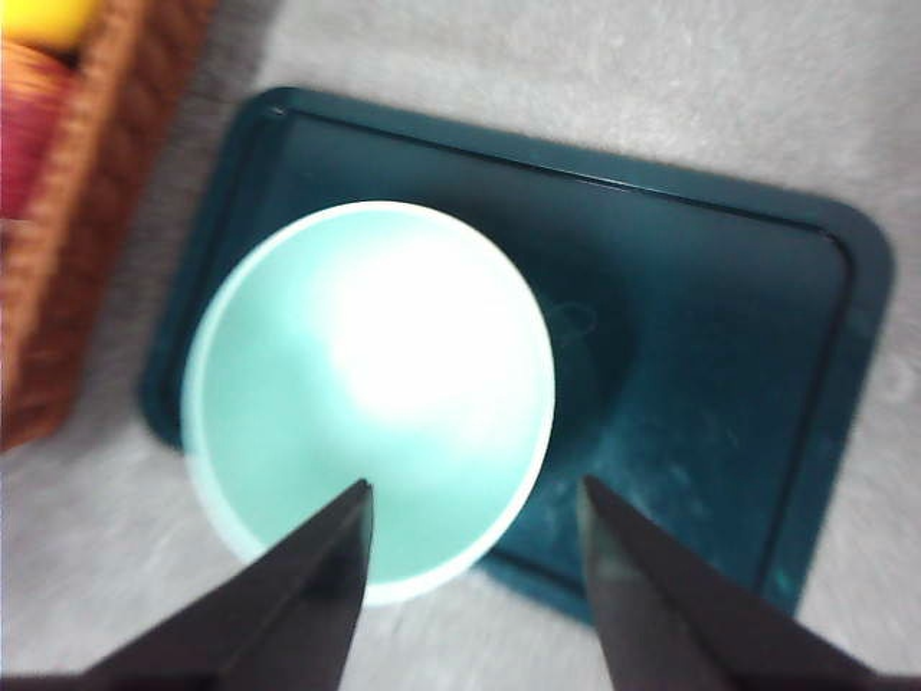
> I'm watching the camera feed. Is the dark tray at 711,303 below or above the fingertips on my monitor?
Above
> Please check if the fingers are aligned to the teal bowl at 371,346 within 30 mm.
No
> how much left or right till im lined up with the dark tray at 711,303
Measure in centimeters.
Right: 8.3 cm
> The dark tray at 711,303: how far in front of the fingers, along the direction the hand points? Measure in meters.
Approximately 0.114 m
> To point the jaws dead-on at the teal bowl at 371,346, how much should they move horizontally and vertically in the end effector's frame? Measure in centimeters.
Left: 4.0 cm / down: 2.1 cm
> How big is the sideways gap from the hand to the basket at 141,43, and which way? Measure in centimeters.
Left: 13.1 cm
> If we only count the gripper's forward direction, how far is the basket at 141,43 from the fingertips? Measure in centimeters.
Approximately 18.0 cm
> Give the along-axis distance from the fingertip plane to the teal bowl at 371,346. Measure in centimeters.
Approximately 13.4 cm
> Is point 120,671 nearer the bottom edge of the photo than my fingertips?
Yes
